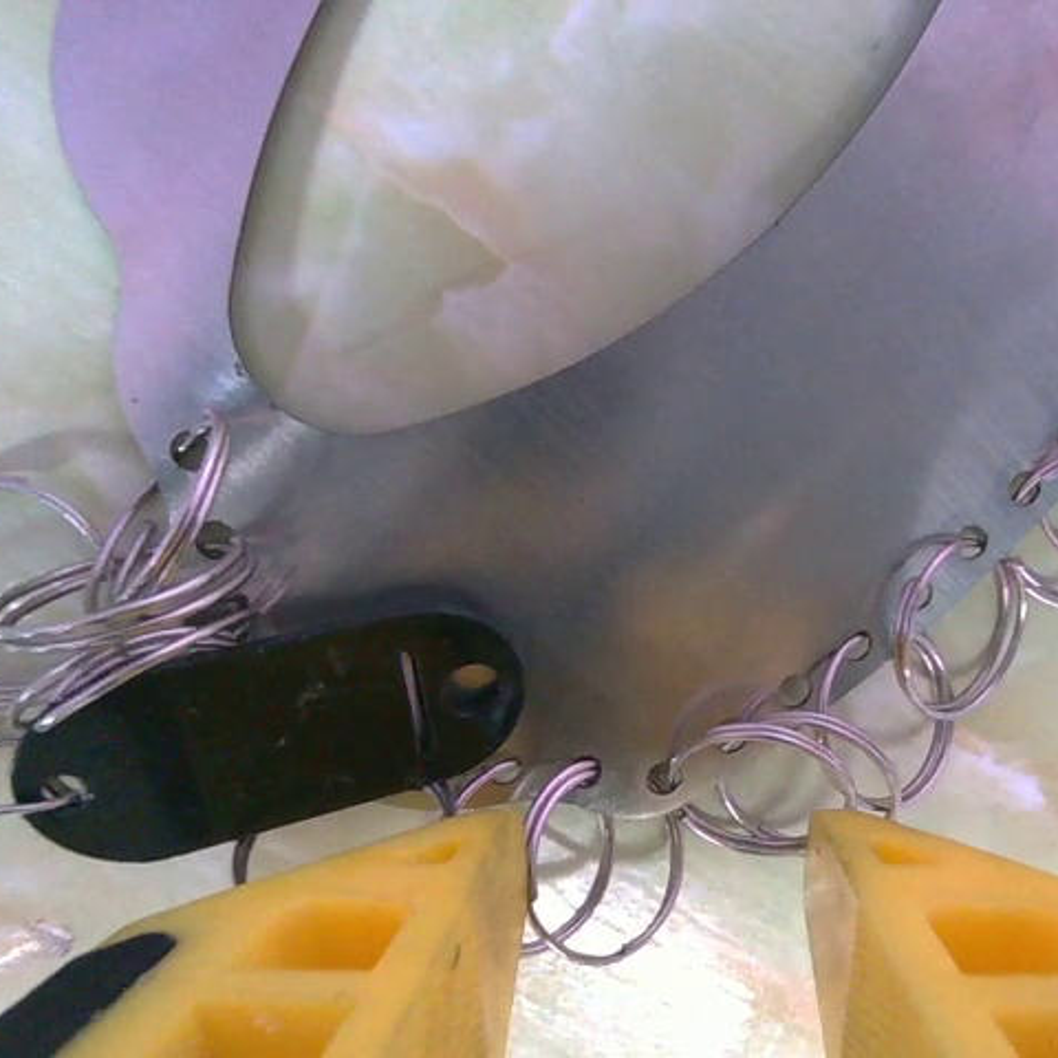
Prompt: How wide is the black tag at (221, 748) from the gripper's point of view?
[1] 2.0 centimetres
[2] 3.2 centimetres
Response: [1]

